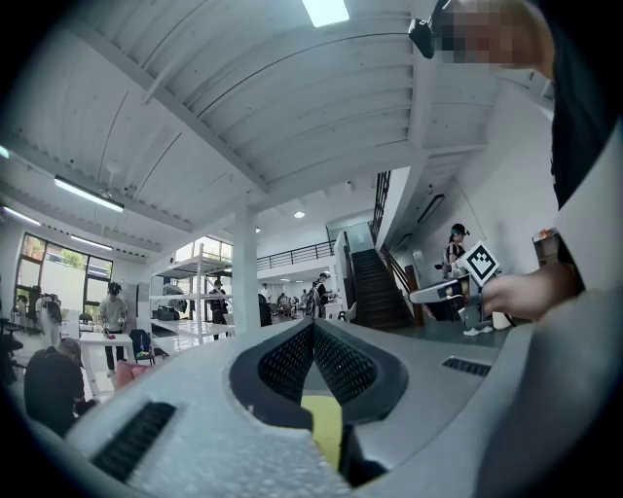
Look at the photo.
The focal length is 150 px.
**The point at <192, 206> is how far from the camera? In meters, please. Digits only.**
2.054

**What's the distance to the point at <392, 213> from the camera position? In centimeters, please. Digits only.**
290.5

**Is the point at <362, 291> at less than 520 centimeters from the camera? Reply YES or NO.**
YES

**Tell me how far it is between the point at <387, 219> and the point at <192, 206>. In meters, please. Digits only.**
4.134

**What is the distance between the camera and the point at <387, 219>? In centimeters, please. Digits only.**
338.4

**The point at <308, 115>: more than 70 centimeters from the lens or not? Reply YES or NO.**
YES

